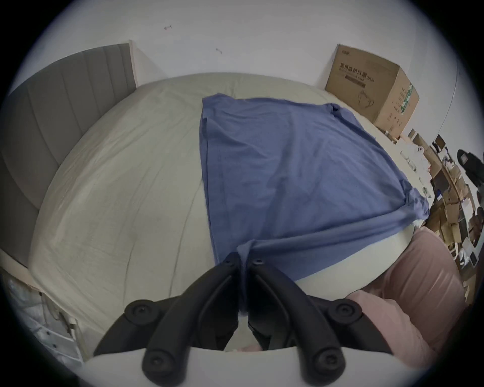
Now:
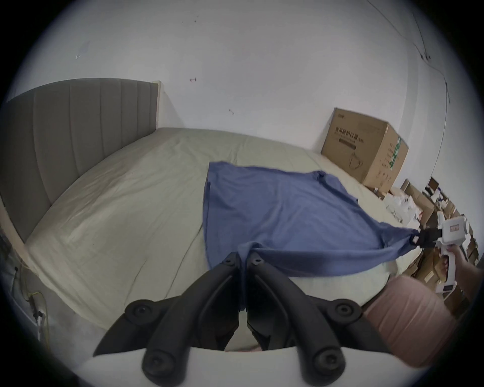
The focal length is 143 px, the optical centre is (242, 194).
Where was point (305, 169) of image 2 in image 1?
[316, 102]
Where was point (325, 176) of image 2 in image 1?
[339, 109]
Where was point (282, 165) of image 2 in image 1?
[289, 97]
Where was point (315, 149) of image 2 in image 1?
[319, 85]
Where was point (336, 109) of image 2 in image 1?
[339, 45]
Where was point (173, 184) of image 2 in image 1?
[159, 132]
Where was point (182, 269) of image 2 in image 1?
[186, 245]
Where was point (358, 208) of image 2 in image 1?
[380, 148]
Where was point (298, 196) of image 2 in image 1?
[317, 129]
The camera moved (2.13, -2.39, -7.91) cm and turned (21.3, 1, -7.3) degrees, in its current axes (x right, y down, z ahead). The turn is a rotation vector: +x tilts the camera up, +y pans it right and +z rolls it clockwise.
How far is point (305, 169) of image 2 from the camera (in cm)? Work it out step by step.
Same point in image 1: (316, 102)
Lens distortion: too large to triangulate
Estimated depth: about 67.0 cm
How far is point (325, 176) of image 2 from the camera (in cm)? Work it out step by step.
Same point in image 1: (339, 109)
Lens distortion: too large to triangulate
Estimated depth: about 54.6 cm
